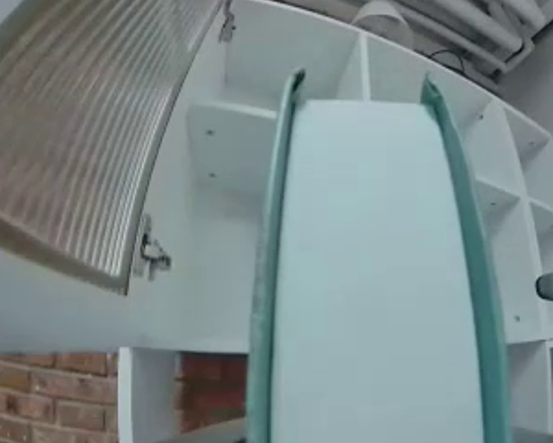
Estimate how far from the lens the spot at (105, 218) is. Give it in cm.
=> The spot at (105, 218) sits about 21.8 centimetres away.
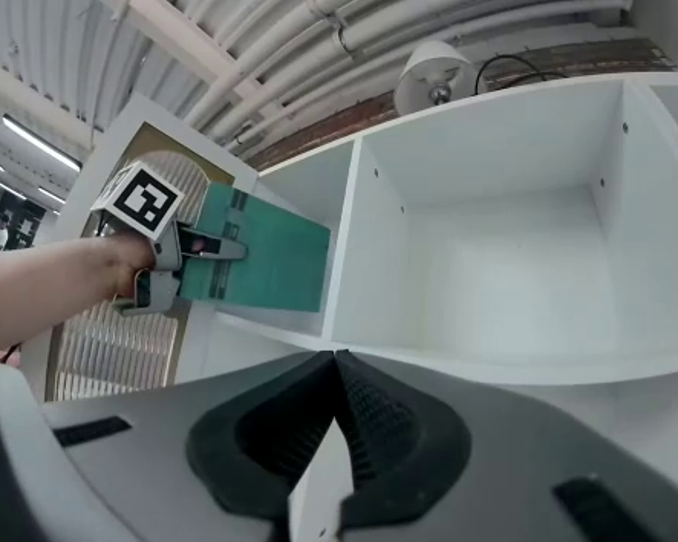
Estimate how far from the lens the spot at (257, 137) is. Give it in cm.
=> The spot at (257, 137) sits about 118.0 centimetres away.
